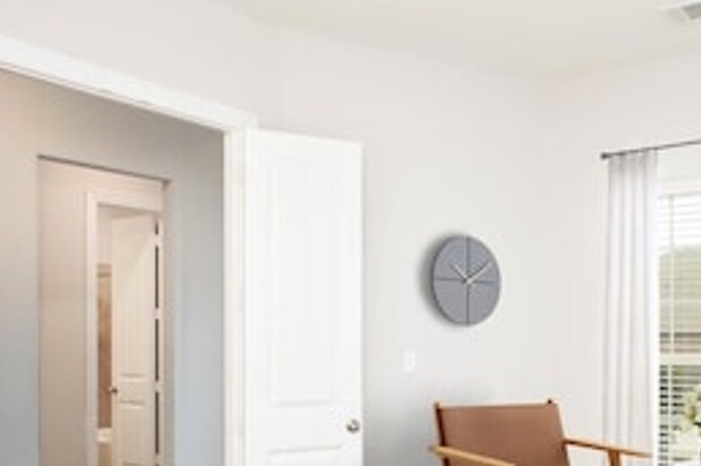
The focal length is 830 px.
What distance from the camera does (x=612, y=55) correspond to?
4545 millimetres

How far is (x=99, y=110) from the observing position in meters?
5.30

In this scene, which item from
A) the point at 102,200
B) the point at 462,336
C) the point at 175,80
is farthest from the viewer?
the point at 102,200

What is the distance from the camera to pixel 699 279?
4294mm

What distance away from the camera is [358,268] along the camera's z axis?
13.6 ft

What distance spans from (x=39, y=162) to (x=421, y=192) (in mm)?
2218

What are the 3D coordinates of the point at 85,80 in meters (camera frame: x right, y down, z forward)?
(-0.98, -0.57, 3.55)

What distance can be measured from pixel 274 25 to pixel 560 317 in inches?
88.0

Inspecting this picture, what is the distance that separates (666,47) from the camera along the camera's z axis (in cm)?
435

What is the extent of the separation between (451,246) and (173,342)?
205 centimetres

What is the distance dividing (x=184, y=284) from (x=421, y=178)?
1869 millimetres

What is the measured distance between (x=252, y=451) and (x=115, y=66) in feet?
5.62

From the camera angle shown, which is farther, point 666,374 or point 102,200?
point 102,200

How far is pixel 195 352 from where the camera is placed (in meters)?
5.67

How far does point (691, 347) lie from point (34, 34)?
3.39 m

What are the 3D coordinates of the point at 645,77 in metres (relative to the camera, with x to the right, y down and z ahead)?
(1.67, -0.88, 4.58)

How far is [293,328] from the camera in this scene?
13.0 ft

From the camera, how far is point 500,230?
15.8 feet

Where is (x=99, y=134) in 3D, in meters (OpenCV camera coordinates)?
(-1.41, -0.54, 5.29)

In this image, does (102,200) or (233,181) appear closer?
(233,181)

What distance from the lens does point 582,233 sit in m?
4.77

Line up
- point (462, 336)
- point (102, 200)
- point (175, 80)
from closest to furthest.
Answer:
point (175, 80), point (462, 336), point (102, 200)

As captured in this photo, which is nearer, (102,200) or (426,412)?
(426,412)
